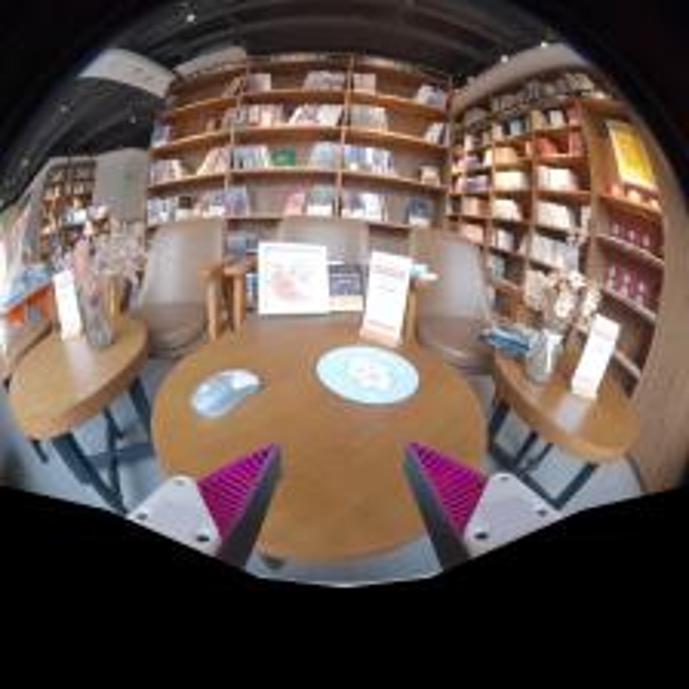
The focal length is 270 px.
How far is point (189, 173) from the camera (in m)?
1.694
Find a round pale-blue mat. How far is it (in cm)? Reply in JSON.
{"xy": [367, 376], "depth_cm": 51.3}
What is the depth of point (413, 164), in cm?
188.6
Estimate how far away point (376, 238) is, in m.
2.189
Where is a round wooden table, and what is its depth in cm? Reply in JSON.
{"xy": [324, 462], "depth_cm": 32.1}
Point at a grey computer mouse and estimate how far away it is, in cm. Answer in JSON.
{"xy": [226, 392], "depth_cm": 37.8}
